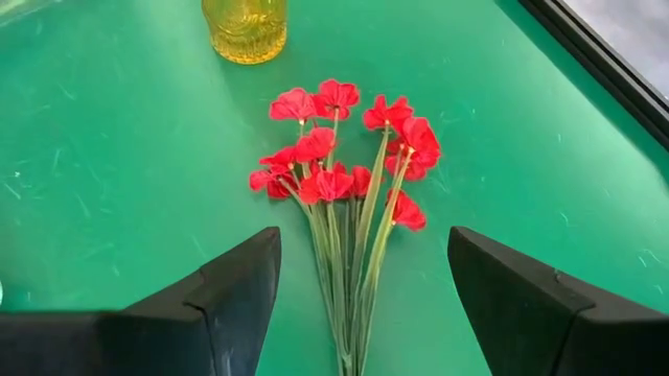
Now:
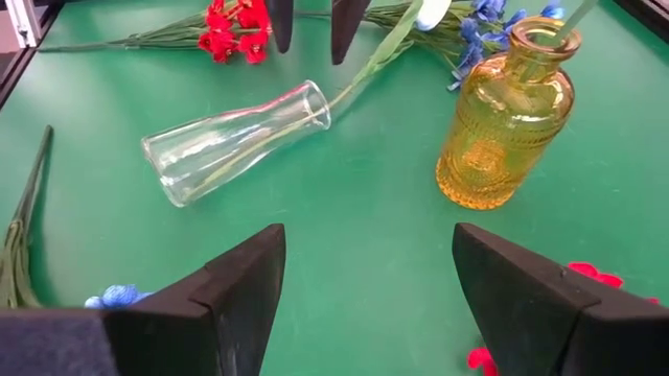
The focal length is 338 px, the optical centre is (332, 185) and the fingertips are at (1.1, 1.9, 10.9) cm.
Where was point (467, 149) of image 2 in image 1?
[229, 7]
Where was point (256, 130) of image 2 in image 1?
out of view
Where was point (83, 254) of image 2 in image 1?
out of view
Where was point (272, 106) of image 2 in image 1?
out of view
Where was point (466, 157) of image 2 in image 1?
[232, 17]
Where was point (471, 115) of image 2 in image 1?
out of view
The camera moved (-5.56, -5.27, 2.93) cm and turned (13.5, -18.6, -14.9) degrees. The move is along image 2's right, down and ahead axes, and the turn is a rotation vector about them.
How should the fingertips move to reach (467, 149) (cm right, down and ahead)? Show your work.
In image 1: (229, 7)
Lens distortion: small
With the camera's turn undone = (229, 7) rotated by (-13.5, 18.6, 14.9) degrees = (379, 97)
Shift in x = 379 - 467 = -88 px
Pixels from centre = 379 - 332 = 47 px
Depth = (focal length * move right - pixels from centre * move ahead) / shift = (338 * (-5.56) - 47 * 2.93) / (-88) = (-1879.28 - 137.71) / (-88) = -2016.99 / (-88) = 22.9 cm
Right of the camera = (x - centre x) * depth / focal length = (467 - 332) * 22.9 / 338 = 9.1 cm
Down from the camera = (y - centre y) * depth / focal length = (149 - 185) * 22.9 / 338 = -2.4 cm
Offset = (right, down, depth) - fingertips = (9.1, -2.4, 22.9) - (1.1, 1.9, 10.9) = (8.0, -4.3, 12.0) cm
Would closing now pinch that exact spot? no
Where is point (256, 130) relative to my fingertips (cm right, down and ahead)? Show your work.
In image 1: out of view, so can't triangulate
Depth: about 26.9 cm
Right of the camera = (x - centre x) * depth / focal length = (256 - 332) * 26.9 / 338 = -6.0 cm
Down from the camera = (y - centre y) * depth / focal length = (130 - 185) * 26.9 / 338 = -4.4 cm
Offset = (right, down, depth) - fingertips = (-6.0, -4.4, 26.9) - (1.1, 1.9, 10.9) = (-7.1, -6.3, 16.0) cm
Would closing now pinch that exact spot? no
